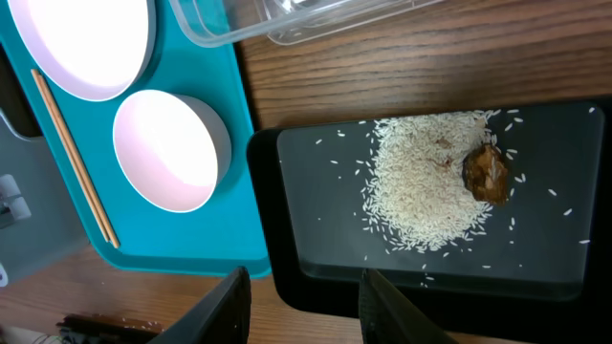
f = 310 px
**Which way is the small brown food scrap at <485, 171>, left or right of the gripper jaws? Tell me briefly.**
The small brown food scrap at <485, 171>? right.

**What's the z-distance of the small brown food scrap at <485, 171> from the camera? Tell me briefly.**
Approximately 22.4cm.

